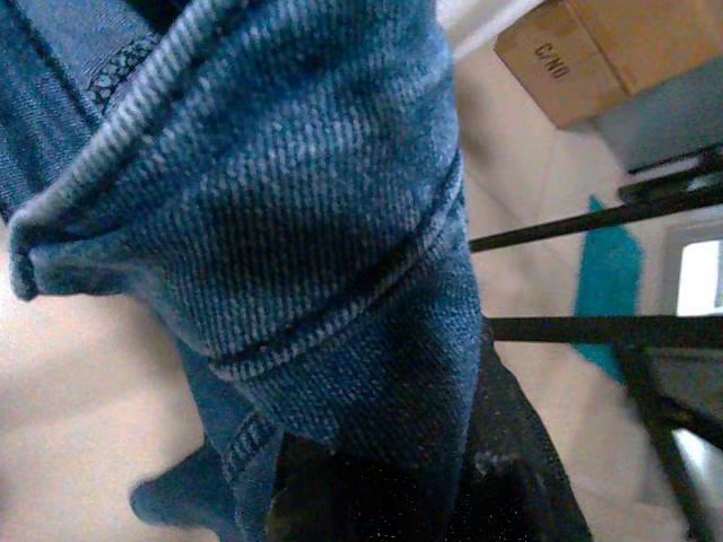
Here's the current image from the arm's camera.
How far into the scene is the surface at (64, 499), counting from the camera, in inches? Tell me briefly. 21.4 inches from the camera.
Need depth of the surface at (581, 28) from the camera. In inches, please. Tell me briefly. Maybe 38.0 inches.
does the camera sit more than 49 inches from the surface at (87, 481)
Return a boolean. False
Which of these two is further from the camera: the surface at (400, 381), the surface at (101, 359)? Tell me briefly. the surface at (101, 359)
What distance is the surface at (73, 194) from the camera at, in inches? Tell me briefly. The depth is 2.3 inches.
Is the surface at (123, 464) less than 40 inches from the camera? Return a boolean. True
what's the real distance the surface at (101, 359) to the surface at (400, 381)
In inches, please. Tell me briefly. The distance is about 25.1 inches.
